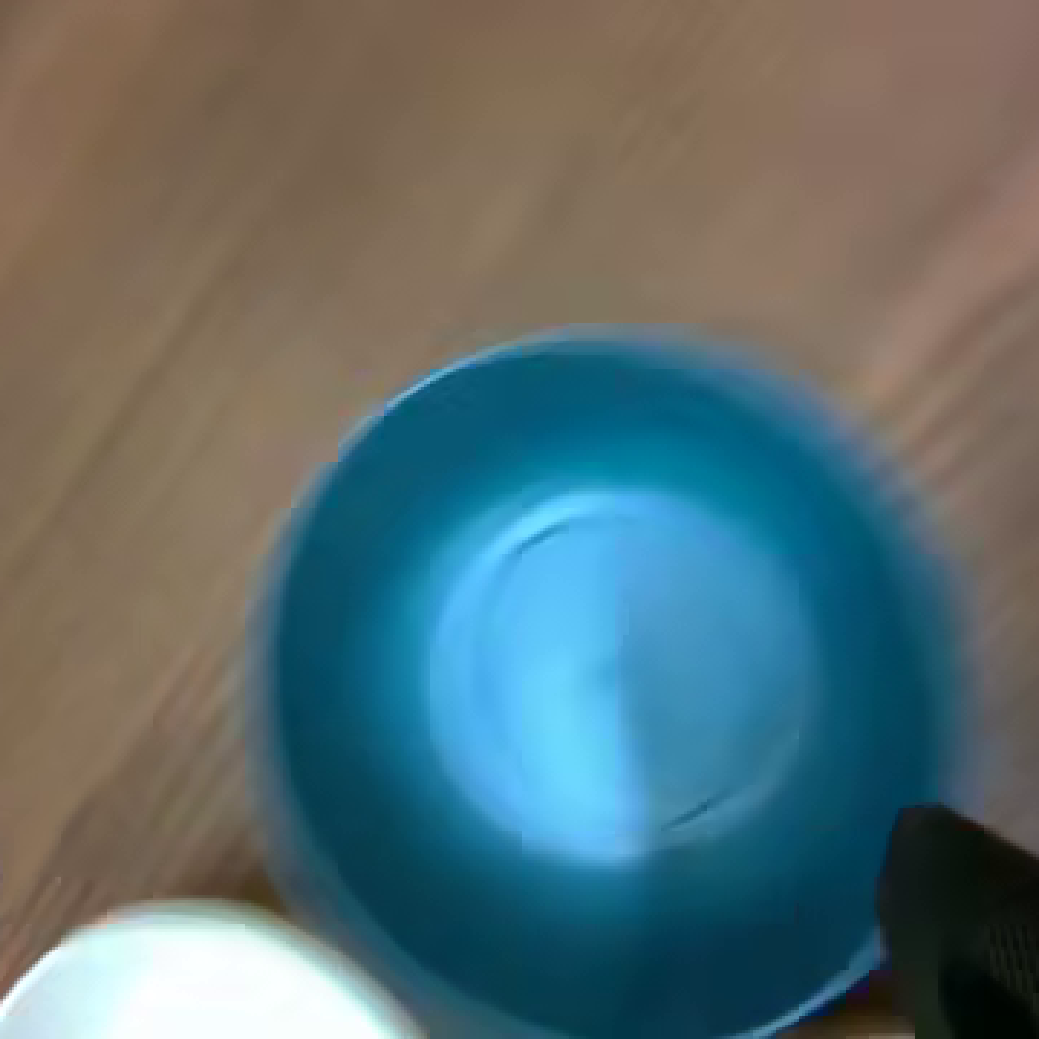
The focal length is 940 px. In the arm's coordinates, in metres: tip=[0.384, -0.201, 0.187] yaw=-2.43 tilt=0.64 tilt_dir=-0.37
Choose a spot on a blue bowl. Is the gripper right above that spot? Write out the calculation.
Blue bowl: pixel (604, 679)
Going straight down, the gripper lands at: (640, 718)
Gap right in the picture: about -0.011 m
Gap up in the picture: about 0.011 m
Picture right, in the arm's axes = (cos(yaw), sin(yaw)) = (cos(-2.43), sin(-2.43)) = (-0.757, -0.653)
Picture up, in the arm's axes = (-sin(yaw), cos(yaw)) = (0.653, -0.757)
Move = gap right * picture right + gap up * picture up = -0.011 * (-0.757, -0.653) + 0.011 * (0.653, -0.757) = (0.016, -0.001) m
Goal = tip + move = (0.384, -0.201) + (0.016, -0.001) = (0.400, -0.202) m
Distance to move = sqrt(0.016^2 + (-0.001)^2) = 0.016 m
Lined up (within 0.02 m)? 0.016 < 0.02, so yes
